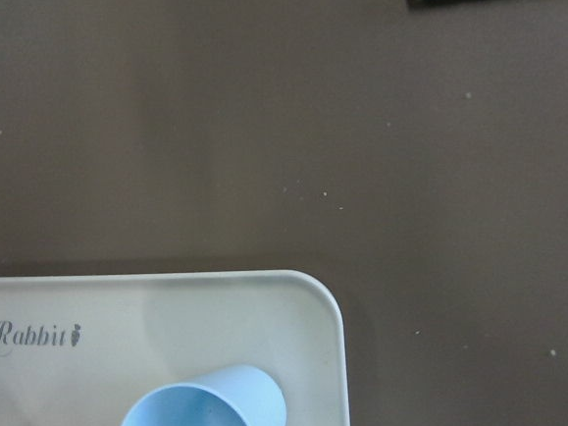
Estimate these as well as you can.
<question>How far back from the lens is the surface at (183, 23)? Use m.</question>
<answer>approx. 0.287 m</answer>
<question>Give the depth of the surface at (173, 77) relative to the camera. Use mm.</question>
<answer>approx. 292 mm</answer>
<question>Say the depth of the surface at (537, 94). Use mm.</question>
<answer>approx. 238 mm</answer>
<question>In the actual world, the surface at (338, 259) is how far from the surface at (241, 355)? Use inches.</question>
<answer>approx. 3.6 in</answer>
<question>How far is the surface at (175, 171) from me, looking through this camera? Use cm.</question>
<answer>approx. 29.7 cm</answer>
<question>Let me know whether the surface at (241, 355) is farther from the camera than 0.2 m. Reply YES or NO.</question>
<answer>YES</answer>
